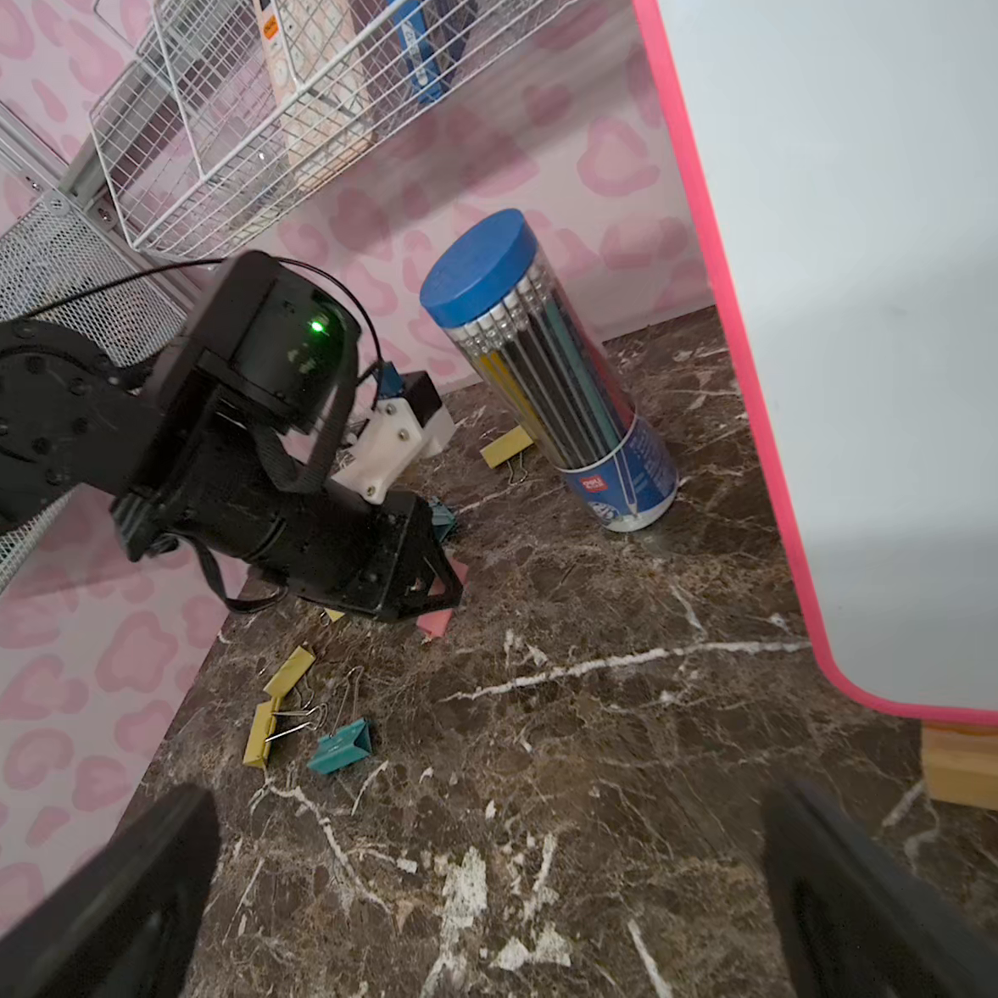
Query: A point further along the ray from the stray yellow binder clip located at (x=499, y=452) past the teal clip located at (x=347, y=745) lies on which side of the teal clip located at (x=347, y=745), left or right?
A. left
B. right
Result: A. left
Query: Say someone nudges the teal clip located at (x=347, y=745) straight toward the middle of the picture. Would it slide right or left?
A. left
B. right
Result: B. right
